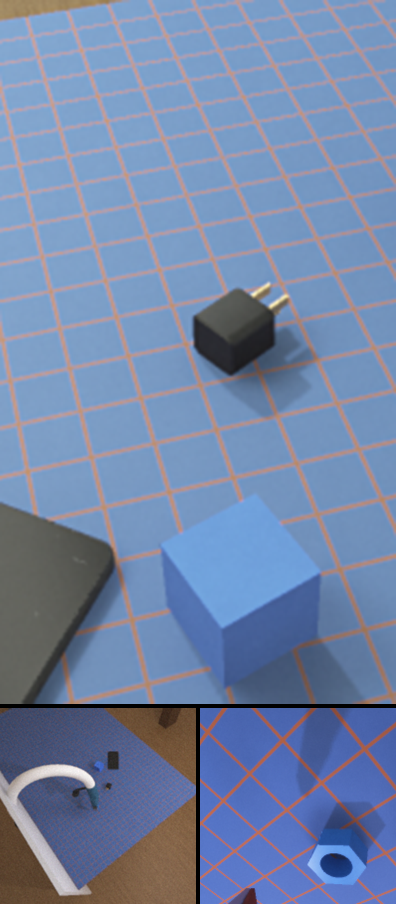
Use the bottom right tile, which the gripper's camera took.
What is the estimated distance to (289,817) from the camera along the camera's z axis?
15.8 cm

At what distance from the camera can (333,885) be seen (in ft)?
0.580

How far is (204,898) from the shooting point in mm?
236

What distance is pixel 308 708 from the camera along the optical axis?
120mm

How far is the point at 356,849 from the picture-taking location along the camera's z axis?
137mm

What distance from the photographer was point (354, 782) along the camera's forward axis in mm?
131

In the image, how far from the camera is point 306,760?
134 mm

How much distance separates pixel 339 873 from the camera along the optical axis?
150 millimetres
